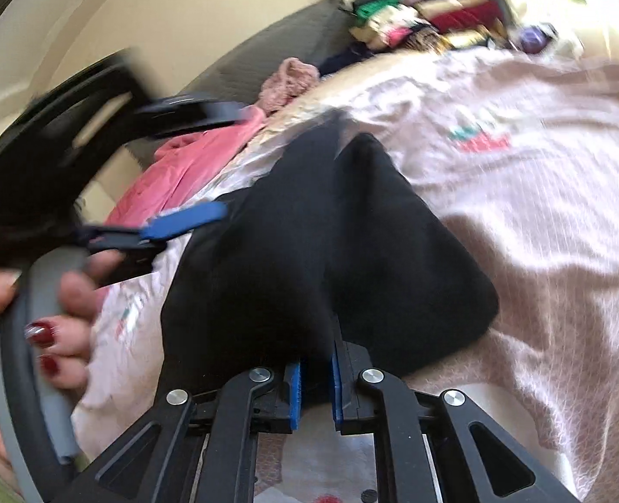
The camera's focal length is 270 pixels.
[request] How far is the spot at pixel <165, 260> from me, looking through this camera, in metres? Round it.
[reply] Looks like 0.42 m.
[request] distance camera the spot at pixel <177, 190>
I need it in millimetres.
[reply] I'd say 856 mm.
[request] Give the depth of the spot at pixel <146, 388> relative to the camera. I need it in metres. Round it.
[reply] It's 0.21 m away.
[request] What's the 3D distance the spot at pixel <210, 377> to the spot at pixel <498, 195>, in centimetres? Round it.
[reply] It's about 20 cm.
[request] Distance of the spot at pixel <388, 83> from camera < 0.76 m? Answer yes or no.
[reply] Yes.
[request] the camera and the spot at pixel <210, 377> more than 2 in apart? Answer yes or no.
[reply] Yes.
